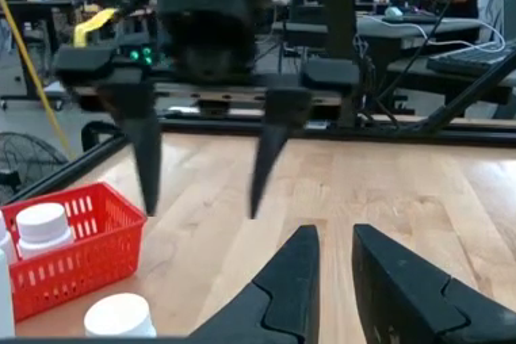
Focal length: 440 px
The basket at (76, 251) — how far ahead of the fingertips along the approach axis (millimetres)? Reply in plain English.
217 millimeters along the approach axis.
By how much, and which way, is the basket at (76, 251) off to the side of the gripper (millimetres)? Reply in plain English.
Best guess: 188 millimeters left.
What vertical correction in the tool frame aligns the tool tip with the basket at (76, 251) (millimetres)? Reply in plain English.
Approximately 138 millimeters down.
